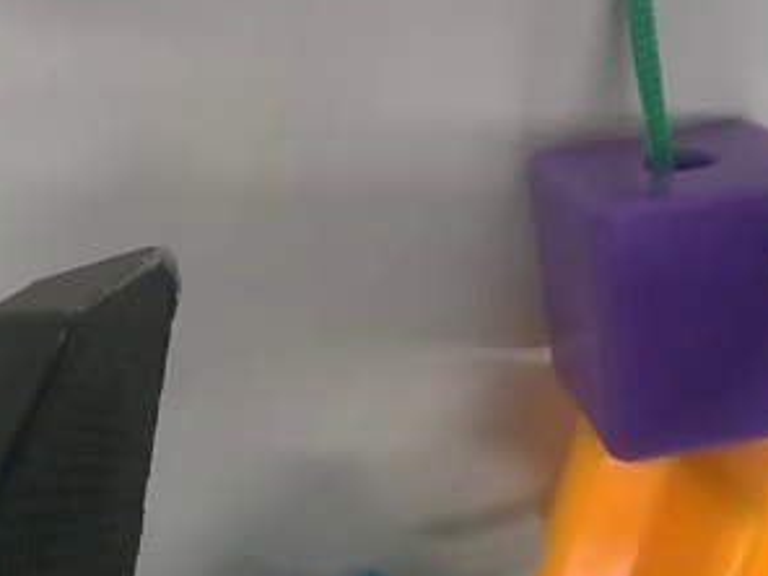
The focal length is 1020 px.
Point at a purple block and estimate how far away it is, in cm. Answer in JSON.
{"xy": [675, 348], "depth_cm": 10.5}
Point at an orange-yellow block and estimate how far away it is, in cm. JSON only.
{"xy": [675, 564], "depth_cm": 11.9}
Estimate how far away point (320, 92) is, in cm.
12.5
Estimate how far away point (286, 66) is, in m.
0.124
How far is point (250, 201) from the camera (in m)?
0.129
